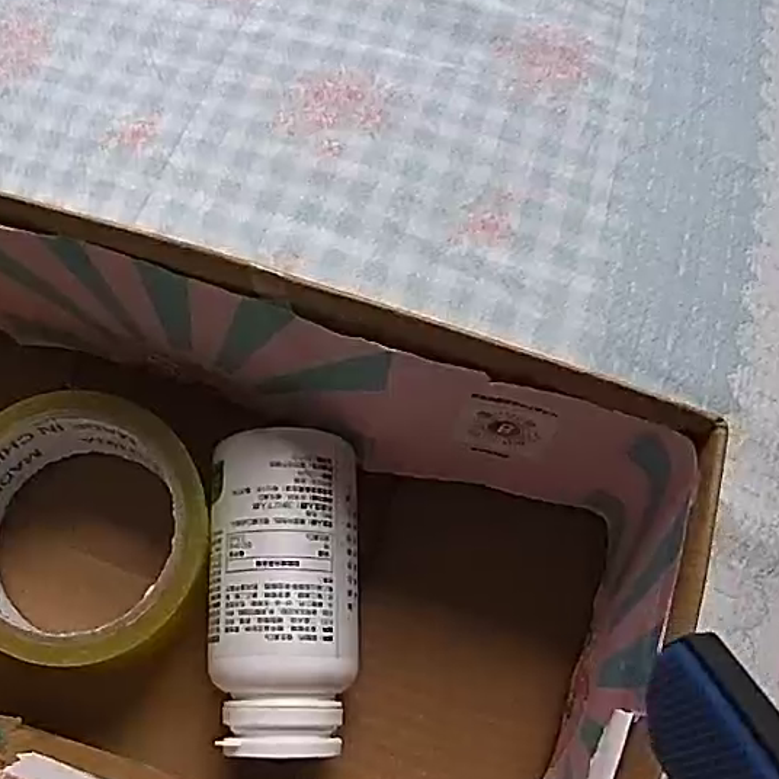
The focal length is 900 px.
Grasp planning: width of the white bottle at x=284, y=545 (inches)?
About 1.9 in, judging by the image.
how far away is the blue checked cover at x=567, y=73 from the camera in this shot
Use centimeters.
Estimated at 39.5 cm.
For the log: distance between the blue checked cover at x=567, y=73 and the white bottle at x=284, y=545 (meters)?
Roughly 0.272 m.
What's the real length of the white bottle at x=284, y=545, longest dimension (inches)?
Looks like 4.2 in.
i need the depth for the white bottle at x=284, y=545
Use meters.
It's about 0.279 m away.
